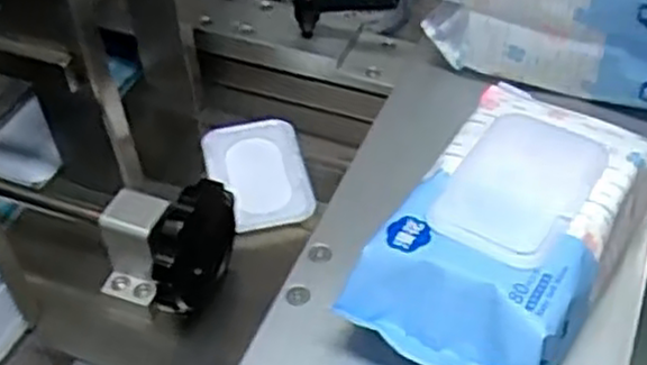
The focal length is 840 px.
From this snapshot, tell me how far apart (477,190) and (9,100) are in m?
0.368

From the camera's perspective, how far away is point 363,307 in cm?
38.7

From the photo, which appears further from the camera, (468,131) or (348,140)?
(348,140)

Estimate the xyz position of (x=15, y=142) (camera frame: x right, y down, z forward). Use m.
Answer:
(-0.218, -0.028, 0.611)

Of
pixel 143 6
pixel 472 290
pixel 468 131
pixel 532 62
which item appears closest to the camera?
pixel 472 290

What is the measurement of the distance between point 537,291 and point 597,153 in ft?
0.312

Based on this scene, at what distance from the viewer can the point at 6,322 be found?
467 mm

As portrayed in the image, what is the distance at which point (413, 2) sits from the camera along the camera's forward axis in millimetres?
709

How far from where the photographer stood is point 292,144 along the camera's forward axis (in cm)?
58.2

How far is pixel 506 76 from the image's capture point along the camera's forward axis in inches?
21.37

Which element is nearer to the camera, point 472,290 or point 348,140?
point 472,290

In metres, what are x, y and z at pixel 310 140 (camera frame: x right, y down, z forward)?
(-0.009, -0.031, 0.639)

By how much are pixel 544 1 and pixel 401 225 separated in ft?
0.596

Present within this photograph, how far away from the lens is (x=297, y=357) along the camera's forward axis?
0.418 metres

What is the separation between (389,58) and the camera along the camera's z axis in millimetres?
581

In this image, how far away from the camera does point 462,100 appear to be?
0.566 meters

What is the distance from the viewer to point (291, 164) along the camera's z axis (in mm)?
570

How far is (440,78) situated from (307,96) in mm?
100

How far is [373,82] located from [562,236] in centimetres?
23.2

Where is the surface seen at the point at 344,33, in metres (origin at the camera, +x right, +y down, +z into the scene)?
(0.015, -0.105, 0.598)

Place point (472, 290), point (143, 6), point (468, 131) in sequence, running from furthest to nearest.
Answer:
point (143, 6), point (468, 131), point (472, 290)

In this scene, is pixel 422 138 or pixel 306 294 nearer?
pixel 306 294

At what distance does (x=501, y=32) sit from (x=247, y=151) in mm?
185
